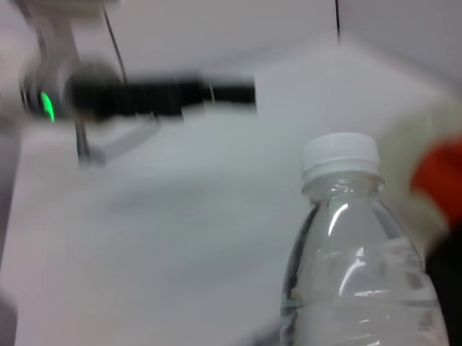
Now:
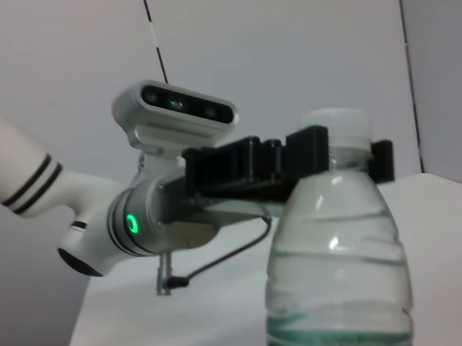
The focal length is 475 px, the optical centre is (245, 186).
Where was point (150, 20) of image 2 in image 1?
out of view
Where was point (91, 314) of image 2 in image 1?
[20, 175]
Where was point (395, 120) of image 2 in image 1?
out of view
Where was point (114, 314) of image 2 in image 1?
[42, 175]
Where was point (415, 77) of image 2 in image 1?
out of view
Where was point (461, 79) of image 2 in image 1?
out of view
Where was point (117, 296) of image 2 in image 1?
[43, 158]
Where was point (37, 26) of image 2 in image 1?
out of view
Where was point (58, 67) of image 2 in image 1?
out of view
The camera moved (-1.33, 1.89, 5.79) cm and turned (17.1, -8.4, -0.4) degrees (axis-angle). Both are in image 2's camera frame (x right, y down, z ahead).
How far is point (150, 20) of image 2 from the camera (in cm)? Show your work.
Same point in image 1: out of view, so can't triangulate
Depth by eye ≈ 76.6 cm
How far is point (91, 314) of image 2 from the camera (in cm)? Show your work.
Same point in image 1: (20, 175)
Lens distortion: small
Without the rotation = (20, 175) rotated by (-17.1, 8.4, 0.4) degrees = (94, 316)
Shift in x = 94 - 91 = 3 px, too small to triangulate
Depth by eye ≈ 62.7 cm
